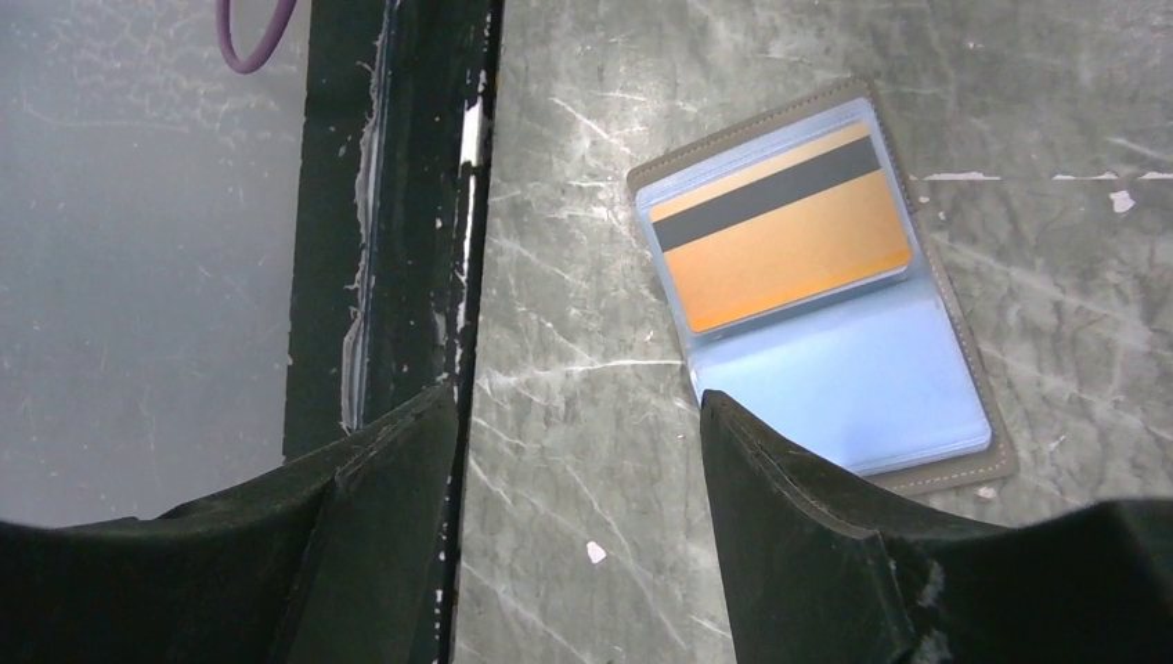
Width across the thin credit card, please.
2.2 inches
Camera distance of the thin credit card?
9.0 inches
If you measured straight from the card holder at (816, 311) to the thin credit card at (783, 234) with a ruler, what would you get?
1.3 inches
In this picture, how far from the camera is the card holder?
9.0 inches
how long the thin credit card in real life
3.4 inches
